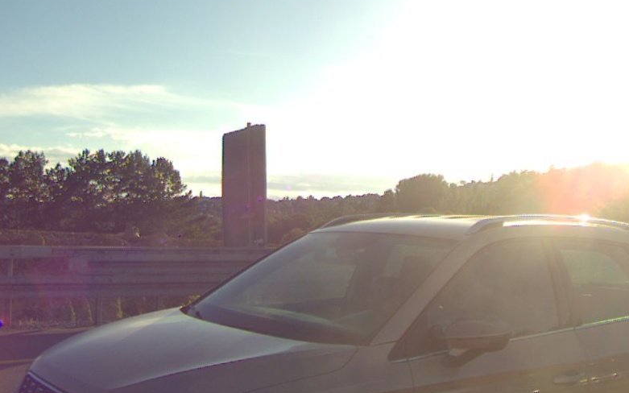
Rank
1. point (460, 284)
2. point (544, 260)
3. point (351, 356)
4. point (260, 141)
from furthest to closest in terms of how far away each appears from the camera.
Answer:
1. point (260, 141)
2. point (460, 284)
3. point (544, 260)
4. point (351, 356)

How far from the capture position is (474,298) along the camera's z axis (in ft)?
16.4

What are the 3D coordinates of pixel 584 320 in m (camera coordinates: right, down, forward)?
(1.16, 0.52, 3.66)

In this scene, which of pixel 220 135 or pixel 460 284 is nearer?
pixel 460 284

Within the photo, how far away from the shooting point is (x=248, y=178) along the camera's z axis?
535 inches

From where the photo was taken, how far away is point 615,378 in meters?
3.93

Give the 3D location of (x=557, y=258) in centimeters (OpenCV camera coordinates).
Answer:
(110, 28, 386)

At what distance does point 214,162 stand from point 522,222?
10230 mm

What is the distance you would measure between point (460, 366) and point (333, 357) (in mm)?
514

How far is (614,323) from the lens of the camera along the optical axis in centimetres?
365

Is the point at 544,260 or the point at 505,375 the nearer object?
the point at 505,375

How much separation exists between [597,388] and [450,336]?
0.76 m

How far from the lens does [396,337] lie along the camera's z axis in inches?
136

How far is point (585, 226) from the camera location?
4.20m

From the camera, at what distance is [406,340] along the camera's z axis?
328cm

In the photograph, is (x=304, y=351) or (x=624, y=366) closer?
(x=304, y=351)

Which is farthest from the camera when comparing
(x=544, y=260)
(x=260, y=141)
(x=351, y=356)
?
(x=260, y=141)

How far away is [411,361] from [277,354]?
21.2 inches

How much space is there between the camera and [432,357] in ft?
11.0

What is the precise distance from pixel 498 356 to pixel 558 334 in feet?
1.12

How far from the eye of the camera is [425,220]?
489 cm

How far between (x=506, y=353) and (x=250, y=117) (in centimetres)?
1040

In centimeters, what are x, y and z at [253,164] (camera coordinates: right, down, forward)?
(-107, -52, 1352)
